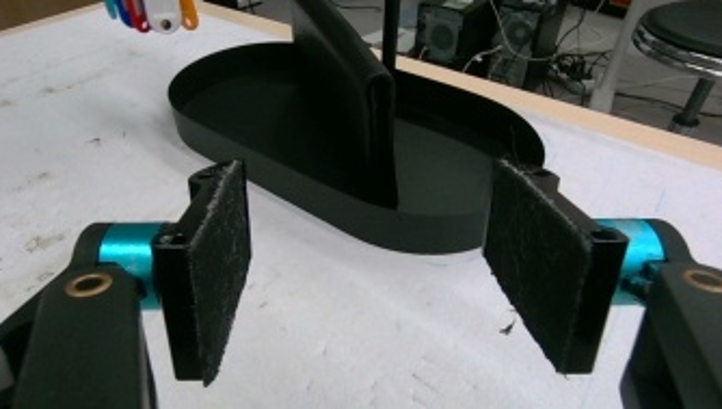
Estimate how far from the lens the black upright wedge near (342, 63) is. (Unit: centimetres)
around 27.1 cm
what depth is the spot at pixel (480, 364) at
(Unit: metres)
around 0.218 m
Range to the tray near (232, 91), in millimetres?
around 422 mm
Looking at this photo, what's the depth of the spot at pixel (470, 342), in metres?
around 0.227 m
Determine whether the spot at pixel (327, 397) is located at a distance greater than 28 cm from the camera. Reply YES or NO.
NO
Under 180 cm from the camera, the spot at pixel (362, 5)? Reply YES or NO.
NO
